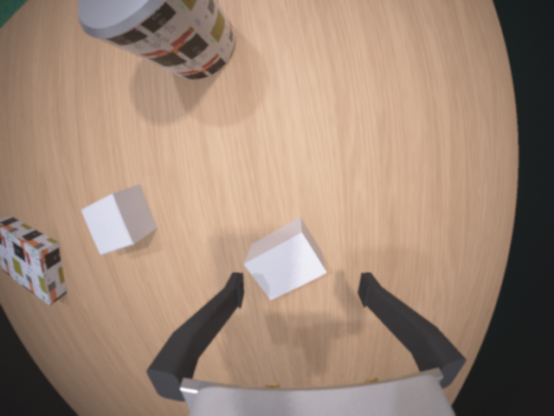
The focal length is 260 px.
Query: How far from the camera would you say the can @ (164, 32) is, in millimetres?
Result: I'd say 101 mm.
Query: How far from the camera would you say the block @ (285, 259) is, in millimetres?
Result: I'd say 192 mm.
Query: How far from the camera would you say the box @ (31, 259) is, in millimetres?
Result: I'd say 221 mm.
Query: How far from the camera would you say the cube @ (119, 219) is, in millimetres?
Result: I'd say 186 mm.
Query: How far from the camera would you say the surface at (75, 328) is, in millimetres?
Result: I'd say 298 mm.
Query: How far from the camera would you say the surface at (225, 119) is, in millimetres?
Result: I'd say 206 mm.
